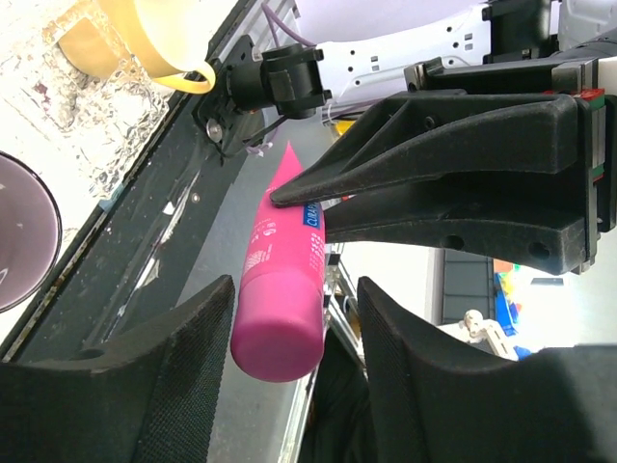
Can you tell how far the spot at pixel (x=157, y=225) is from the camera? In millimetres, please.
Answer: Close to 416mm.
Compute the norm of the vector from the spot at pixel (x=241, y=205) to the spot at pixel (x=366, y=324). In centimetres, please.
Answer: Roughly 46.7cm.
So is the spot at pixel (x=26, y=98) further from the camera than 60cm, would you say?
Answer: no
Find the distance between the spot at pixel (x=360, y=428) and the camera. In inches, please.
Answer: Roughly 37.7in.
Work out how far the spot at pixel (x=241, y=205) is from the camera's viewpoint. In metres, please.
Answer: It's roughly 0.564m from the lens.
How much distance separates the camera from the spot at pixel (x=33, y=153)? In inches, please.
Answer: 11.7in from the camera.
